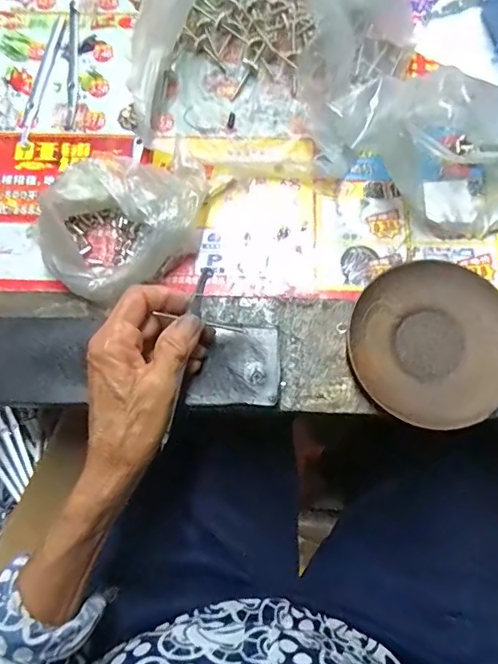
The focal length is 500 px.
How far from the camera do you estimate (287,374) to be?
0.353 metres

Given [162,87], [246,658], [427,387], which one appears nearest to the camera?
[246,658]

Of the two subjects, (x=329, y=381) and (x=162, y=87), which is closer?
(x=329, y=381)

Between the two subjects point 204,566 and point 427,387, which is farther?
point 204,566

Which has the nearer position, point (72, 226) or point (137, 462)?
point (137, 462)

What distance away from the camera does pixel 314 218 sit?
0.383 meters

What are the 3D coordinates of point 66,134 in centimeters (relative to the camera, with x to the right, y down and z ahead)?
(-14.9, -16.1, 40.7)

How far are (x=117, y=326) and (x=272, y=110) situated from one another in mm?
233

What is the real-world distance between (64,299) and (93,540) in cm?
17.2

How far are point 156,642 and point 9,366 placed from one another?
0.208 meters

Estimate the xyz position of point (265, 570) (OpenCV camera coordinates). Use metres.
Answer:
(0.015, 0.219, 0.458)

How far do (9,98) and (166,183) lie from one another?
179mm

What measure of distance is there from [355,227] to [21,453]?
48.5 centimetres

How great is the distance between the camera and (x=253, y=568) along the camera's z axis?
451mm

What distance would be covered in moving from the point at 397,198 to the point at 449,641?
0.352m

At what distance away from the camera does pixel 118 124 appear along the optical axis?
1.338ft

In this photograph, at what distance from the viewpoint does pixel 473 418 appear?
0.333 m

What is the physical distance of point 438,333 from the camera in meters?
0.355

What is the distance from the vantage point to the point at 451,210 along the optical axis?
0.375 metres

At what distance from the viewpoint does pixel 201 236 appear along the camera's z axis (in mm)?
379

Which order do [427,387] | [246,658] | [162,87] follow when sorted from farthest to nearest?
[162,87] → [427,387] → [246,658]

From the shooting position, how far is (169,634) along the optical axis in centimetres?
32.9

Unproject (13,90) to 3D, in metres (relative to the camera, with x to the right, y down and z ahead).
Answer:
(-0.198, -0.203, 0.420)
